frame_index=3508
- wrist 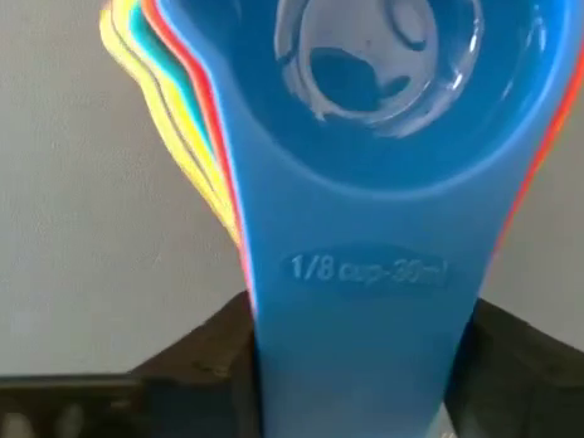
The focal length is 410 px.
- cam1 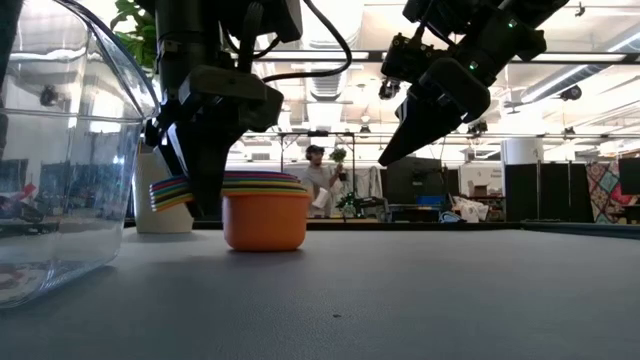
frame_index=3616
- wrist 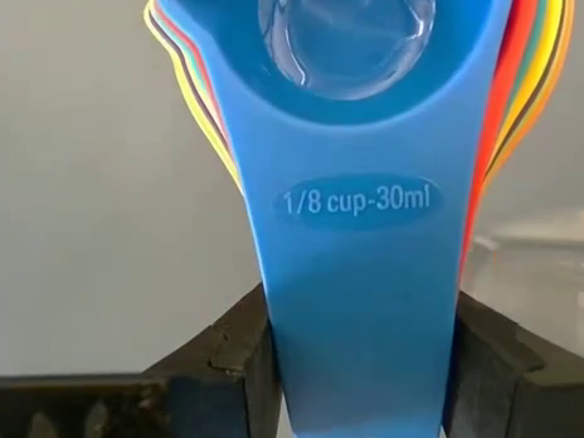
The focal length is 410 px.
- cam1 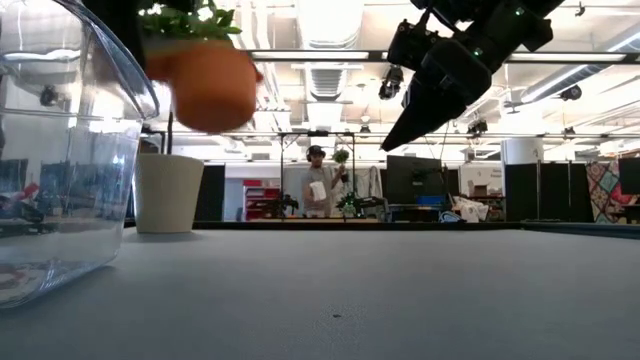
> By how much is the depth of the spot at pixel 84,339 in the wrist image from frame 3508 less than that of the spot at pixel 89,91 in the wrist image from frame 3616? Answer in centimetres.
9.7 centimetres.
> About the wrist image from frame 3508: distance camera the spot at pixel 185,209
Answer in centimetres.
About 13.3 centimetres.
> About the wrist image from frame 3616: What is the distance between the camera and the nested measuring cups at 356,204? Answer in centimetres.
About 6.4 centimetres.
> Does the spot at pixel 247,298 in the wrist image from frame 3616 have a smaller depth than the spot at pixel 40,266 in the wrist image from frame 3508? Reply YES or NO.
YES.
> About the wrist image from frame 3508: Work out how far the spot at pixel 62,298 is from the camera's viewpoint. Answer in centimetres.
About 14.1 centimetres.
